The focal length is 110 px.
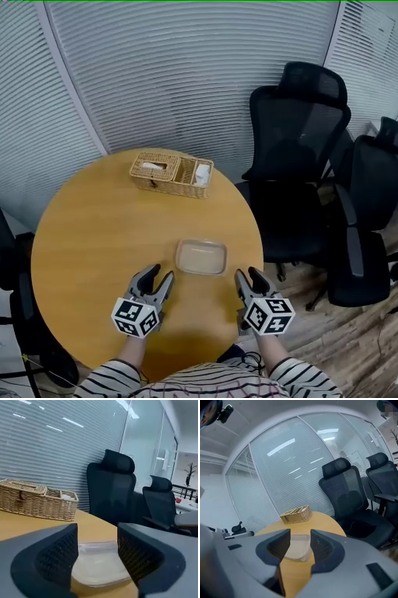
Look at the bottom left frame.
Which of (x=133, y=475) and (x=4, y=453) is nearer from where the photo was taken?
(x=4, y=453)

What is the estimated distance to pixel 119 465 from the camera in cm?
94.3

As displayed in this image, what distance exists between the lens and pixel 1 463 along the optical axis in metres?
0.485

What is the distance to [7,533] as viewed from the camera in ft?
0.919

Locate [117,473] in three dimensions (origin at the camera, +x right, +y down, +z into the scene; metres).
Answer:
(0.168, -0.223, 0.982)

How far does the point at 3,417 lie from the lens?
1.252 feet

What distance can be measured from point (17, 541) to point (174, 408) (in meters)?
3.449

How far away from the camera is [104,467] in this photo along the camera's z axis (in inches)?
35.14

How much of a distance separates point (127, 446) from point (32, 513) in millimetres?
1119

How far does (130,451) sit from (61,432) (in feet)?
2.753

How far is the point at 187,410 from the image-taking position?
7.158ft

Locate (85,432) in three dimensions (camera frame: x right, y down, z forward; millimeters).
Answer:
(-105, -496, 745)

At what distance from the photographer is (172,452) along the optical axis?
2.492 metres

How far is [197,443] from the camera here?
8.169 feet

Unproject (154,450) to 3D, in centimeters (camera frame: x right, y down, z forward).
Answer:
(96.1, -78.4, 166.0)

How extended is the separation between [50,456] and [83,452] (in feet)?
0.851

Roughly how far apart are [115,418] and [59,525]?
1012mm

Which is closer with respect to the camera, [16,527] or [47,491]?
[16,527]

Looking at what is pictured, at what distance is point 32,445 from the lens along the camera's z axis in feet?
1.817

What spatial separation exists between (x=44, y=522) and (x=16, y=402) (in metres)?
0.650

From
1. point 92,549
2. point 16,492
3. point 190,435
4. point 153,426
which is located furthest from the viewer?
point 190,435

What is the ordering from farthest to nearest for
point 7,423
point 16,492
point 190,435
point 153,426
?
point 190,435 → point 153,426 → point 7,423 → point 16,492

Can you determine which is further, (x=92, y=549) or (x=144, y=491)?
(x=144, y=491)
